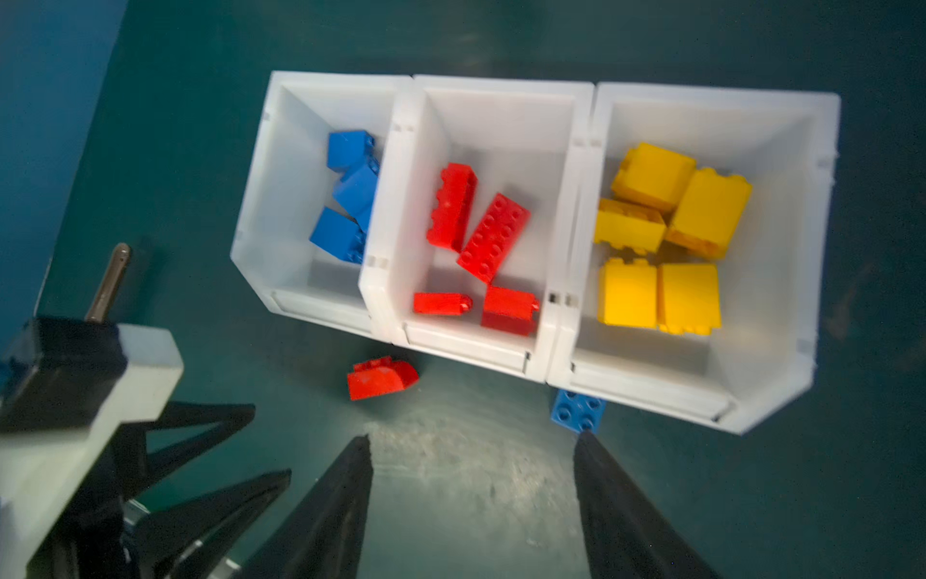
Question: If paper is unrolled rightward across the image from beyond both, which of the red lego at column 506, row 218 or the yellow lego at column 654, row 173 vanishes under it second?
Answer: The yellow lego.

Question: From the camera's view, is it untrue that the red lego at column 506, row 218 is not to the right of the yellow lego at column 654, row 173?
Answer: No.

